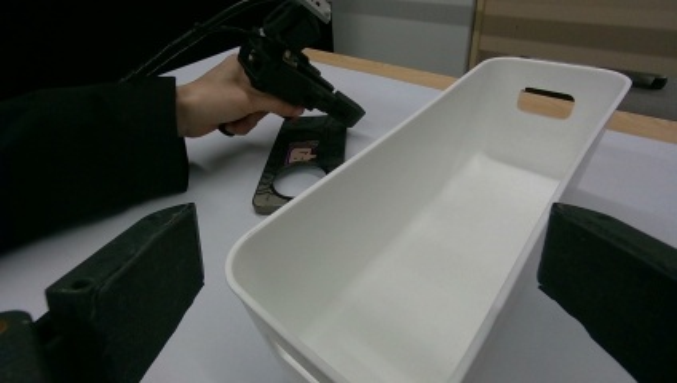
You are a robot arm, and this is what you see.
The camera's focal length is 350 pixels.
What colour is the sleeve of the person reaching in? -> Black
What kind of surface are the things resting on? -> They are resting on a table with a pale, whitish top and a wood-toned edge.
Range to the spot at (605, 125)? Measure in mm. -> ~205 mm
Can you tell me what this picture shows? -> A long, empty white container sits on a table between two dark gripper jaws, while a person's hand holds a black device over a dark flat item with a round hole.
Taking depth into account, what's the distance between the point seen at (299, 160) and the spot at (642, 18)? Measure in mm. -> ~1320 mm
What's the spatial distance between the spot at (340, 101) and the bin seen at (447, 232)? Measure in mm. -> ~176 mm
